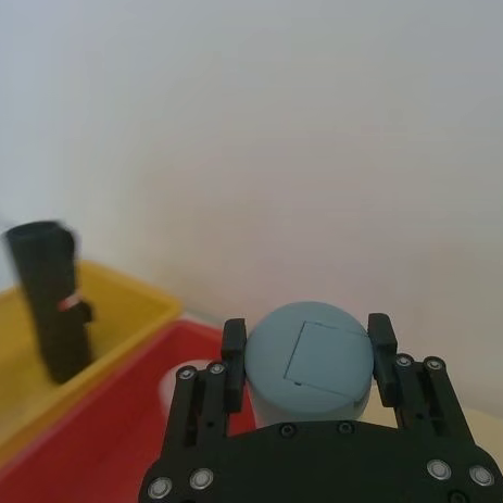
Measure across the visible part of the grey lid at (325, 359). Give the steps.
Actual span ≈ 4.7 cm
Endpoints: (244, 365), (372, 357)
Span in pixels = √((372 - 244)² + (365 - 357)²) = 128 px
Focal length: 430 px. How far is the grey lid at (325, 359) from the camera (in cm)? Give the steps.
Depth = focal length × actual span / span in pixels = 430 × 4.7 / 128 = 15.8 cm
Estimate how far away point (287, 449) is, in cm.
10.9
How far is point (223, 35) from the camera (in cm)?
35.7
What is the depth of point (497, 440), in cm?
34.2
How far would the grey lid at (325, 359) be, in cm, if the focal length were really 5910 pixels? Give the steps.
Depth = focal length × actual span / span in pixels = 5910 × 4.7 / 128 = 217.0 cm
